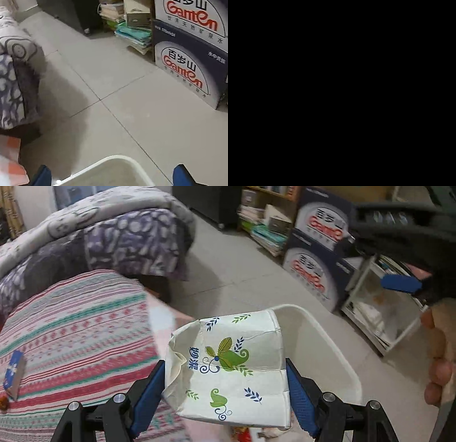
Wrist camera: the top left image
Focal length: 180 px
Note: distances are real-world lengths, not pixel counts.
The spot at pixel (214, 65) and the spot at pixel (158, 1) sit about 314 mm from each other.
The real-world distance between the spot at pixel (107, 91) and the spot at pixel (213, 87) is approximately 430 mm.
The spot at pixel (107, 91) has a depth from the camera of 777 mm.
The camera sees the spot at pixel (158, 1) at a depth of 624 mm.
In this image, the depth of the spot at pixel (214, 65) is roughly 533 mm.
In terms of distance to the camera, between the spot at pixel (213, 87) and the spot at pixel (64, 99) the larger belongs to the spot at pixel (64, 99).
